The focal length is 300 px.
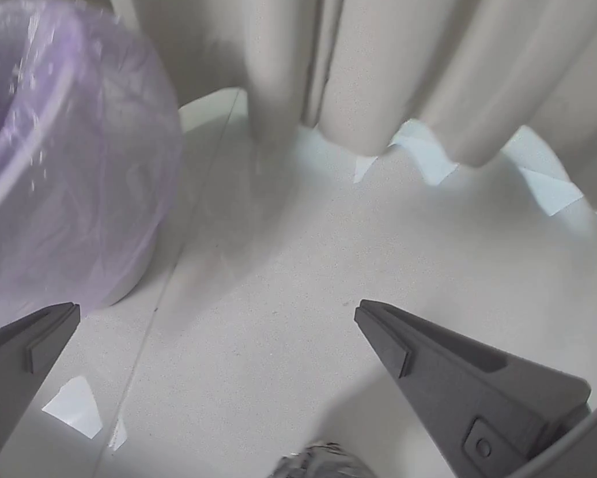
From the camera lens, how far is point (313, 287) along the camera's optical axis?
330mm

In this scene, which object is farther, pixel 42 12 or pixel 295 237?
pixel 295 237

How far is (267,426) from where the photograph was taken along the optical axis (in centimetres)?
28.1

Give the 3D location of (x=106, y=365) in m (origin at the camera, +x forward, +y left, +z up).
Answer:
(0.270, 0.189, -0.145)

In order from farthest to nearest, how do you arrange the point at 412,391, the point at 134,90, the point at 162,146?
1. the point at 162,146
2. the point at 134,90
3. the point at 412,391

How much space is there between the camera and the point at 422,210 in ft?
1.233

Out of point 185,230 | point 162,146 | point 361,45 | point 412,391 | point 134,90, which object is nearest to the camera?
point 412,391

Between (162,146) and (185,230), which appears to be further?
(185,230)

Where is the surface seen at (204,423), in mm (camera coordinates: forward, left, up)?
(272, 79, -185)

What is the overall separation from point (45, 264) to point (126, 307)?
20.3 centimetres

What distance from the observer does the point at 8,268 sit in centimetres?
9.0

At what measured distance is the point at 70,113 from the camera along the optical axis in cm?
9.1

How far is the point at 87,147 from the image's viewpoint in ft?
0.339

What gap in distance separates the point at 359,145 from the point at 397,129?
0.152ft

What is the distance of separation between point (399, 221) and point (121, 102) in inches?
12.88

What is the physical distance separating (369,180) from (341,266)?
11.6cm

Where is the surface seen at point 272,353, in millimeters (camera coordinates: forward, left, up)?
(304, 22, -115)

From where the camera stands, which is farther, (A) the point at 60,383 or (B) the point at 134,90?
(A) the point at 60,383

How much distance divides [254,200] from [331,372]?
0.203m

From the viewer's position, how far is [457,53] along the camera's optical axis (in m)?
0.267

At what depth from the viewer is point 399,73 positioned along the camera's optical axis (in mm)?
235

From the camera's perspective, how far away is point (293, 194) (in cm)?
36.0

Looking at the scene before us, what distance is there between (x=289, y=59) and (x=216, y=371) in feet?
0.990
